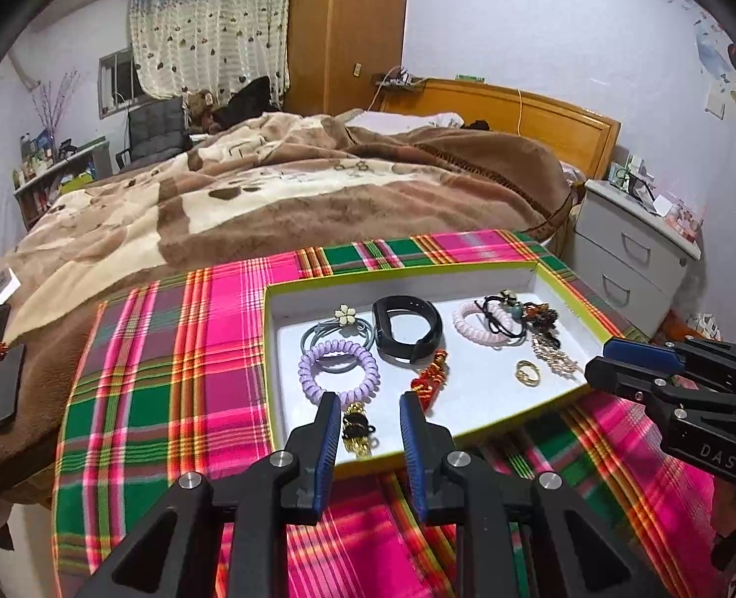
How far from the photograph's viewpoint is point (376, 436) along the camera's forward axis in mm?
173

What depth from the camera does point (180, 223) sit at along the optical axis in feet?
1.76

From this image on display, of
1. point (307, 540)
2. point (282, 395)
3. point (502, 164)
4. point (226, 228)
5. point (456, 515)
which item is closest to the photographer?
point (456, 515)

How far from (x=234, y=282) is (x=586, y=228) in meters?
0.91

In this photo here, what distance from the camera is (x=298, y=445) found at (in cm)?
8.4

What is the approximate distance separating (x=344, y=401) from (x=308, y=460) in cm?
11.0

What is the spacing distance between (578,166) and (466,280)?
1111mm

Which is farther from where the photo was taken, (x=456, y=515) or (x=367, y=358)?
(x=367, y=358)

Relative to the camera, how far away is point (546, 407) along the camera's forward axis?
16.7 cm

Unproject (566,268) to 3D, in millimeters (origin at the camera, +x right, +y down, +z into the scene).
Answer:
(282, -48, 367)

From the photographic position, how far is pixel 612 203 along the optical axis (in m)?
0.61

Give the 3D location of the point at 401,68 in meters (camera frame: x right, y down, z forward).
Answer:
(0.215, -1.549, 1.594)

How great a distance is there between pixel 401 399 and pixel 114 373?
0.24 m

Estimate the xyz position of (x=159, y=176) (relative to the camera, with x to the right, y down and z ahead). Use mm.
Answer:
(-696, -425, 788)

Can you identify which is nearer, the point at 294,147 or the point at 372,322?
the point at 372,322

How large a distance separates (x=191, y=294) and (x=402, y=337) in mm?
214

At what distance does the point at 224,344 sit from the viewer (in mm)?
225

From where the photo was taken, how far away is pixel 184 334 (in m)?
0.23

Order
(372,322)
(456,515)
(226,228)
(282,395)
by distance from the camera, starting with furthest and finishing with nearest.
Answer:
(226,228), (372,322), (282,395), (456,515)

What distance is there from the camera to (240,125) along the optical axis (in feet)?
3.63

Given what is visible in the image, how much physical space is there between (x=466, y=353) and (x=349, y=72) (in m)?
1.98

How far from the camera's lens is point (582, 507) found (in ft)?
0.15

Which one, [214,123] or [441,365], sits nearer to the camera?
[441,365]
